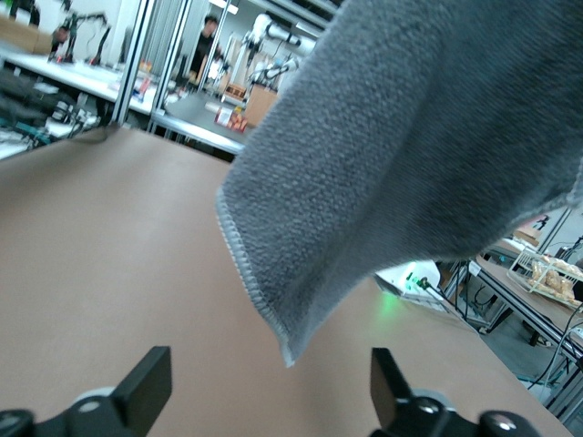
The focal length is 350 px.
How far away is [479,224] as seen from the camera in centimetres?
15.4

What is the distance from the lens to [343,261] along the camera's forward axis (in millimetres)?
156

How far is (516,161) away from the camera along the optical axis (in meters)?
0.140

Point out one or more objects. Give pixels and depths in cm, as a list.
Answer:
- towel (364, 164): 12.4 cm

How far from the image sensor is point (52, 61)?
1.771m

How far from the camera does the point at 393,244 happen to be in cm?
16.6

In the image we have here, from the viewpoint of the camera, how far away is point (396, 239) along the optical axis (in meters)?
0.165

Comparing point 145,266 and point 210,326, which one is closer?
point 210,326

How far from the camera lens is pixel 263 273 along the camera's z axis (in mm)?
129

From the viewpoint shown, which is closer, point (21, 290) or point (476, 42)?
point (476, 42)

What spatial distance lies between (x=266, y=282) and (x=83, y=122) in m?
1.216

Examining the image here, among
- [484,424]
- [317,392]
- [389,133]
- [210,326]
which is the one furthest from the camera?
[210,326]

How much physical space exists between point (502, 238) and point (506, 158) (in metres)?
0.036

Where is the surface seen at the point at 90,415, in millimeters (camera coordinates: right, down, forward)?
(-58, 55, 100)

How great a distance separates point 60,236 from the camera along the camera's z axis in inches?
23.40

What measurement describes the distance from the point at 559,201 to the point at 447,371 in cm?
67.2

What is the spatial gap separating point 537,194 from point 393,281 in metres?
0.896

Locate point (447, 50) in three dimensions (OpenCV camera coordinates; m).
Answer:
(0.052, -0.058, 0.118)
